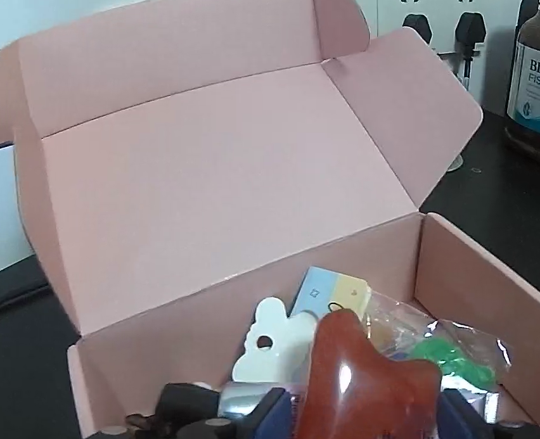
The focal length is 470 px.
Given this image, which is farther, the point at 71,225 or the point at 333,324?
the point at 71,225

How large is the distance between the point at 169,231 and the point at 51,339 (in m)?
0.128

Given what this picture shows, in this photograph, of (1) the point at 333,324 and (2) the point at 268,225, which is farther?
(2) the point at 268,225

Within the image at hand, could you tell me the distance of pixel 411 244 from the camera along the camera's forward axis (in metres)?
0.226

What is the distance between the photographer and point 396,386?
140mm

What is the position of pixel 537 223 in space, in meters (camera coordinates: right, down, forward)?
(0.190, -0.001, 0.303)

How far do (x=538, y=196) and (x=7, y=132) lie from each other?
1.191ft

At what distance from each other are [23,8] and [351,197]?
27.5cm

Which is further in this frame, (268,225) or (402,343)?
(268,225)

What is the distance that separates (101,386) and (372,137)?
0.573ft

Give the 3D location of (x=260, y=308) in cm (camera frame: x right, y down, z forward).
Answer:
(-0.4, 3.8, 20.1)

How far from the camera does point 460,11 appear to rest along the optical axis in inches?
18.20

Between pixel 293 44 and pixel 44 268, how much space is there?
0.181 meters

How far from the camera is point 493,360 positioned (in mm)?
176

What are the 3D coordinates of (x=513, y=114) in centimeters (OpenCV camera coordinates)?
(21.9, -10.4, 39.2)

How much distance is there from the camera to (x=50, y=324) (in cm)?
27.5

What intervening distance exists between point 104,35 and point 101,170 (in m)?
0.073

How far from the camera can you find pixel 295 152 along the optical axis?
0.759 ft

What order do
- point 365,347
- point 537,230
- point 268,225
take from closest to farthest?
point 365,347 → point 268,225 → point 537,230

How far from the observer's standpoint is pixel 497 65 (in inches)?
20.51

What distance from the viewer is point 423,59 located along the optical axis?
0.229 meters

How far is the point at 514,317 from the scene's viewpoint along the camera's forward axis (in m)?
0.173

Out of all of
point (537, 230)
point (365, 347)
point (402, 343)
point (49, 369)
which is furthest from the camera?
point (537, 230)
